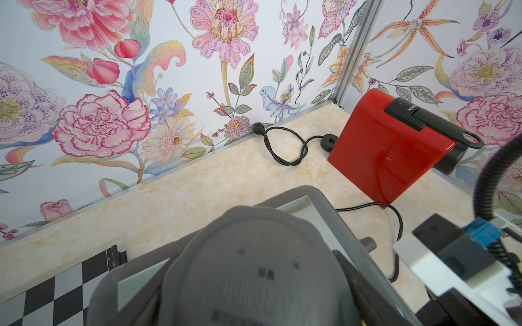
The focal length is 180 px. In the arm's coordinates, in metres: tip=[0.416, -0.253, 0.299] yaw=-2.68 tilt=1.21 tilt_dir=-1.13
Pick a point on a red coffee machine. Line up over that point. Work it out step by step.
Red coffee machine: at (395, 140)
Where the gripper would land: (249, 314)
Offset right in the image ≈ 0.286 m
Offset up in the image ≈ 0.249 m
Image right, in the arm's axes = (cos(yaw), sin(yaw)) = (cos(-2.68), sin(-2.68)) = (-0.895, -0.445)
Image up, in the arm's axes = (-sin(yaw), cos(yaw)) = (0.445, -0.895)
Move = offset right × image right + offset up × image up = 0.286 × (-0.895, -0.445) + 0.249 × (0.445, -0.895) = (-0.145, -0.350) m
Target = tip + move = (0.416, -0.253) + (-0.145, -0.350) = (0.271, -0.603) m
Length of the move = √((-0.145)² + (-0.350)²) = 0.379 m
Lined up already (within 0.02 m)? 0.379 ≥ 0.02, so no
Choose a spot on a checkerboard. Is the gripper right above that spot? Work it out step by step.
Checkerboard: at (53, 303)
Where the gripper would land: (249, 314)
Offset right in the image ≈ -0.296 m
Offset up in the image ≈ 0.007 m
Image right, in the arm's axes = (cos(yaw), sin(yaw)) = (cos(-2.68), sin(-2.68)) = (-0.895, -0.445)
Image up, in the arm's axes = (-sin(yaw), cos(yaw)) = (0.445, -0.895)
Move = offset right × image right + offset up × image up = -0.296 × (-0.895, -0.445) + 0.007 × (0.445, -0.895) = (0.268, 0.125) m
Target = tip + move = (0.416, -0.253) + (0.268, 0.125) = (0.684, -0.128) m
Length of the move = √(0.268² + 0.125²) = 0.296 m
Lined up (within 0.02 m)? 0.296 ≥ 0.02, so no
